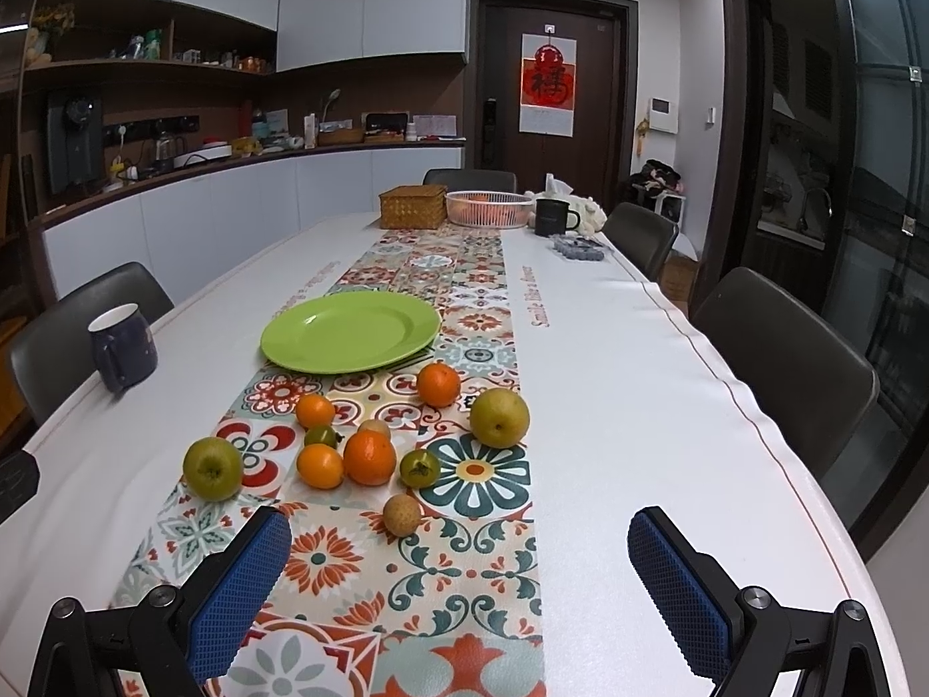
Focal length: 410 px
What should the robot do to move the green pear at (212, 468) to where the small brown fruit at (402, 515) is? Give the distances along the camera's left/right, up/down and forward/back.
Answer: Right: 5.5 inches, down: 0.9 inches and back: 0.1 inches
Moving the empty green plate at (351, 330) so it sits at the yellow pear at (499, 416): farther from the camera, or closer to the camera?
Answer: Closer
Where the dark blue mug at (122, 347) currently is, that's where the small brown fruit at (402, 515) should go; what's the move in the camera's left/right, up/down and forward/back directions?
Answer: Left: 14.3 inches, up: 5.0 inches and forward: 4.6 inches
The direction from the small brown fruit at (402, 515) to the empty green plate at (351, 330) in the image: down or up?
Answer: Up
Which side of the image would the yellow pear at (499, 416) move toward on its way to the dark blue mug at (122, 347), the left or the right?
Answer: Left
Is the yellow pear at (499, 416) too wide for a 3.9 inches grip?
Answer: Nope
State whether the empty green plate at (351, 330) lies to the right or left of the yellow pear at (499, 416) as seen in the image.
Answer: Left
